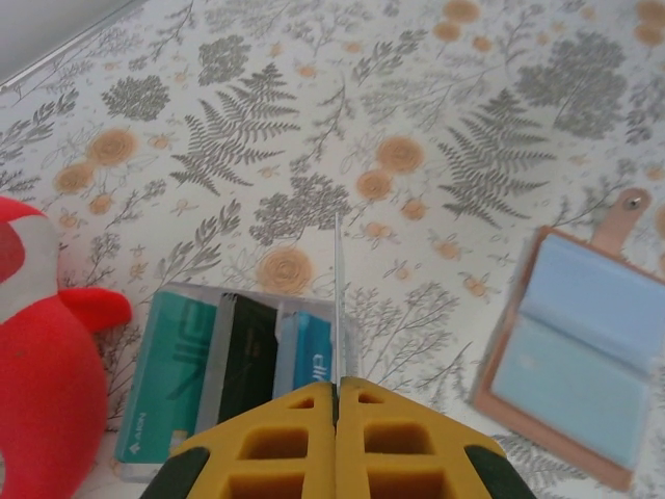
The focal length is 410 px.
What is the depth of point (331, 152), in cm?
35.9
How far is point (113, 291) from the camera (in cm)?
28.1
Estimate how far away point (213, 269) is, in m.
0.309
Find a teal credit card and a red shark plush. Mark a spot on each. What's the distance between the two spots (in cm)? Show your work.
Teal credit card: pixel (164, 397), depth ≈ 21.1 cm
Red shark plush: pixel (52, 369), depth ≈ 22.3 cm
Gap in the image plane ≈ 6.8 cm
Depth gap = 22.3 - 21.1 = 1.2 cm
Straight-line distance = sqrt(gap in the image plane^2 + depth gap^2) = sqrt(6.8^2 + 1.2^2) = 6.9 cm
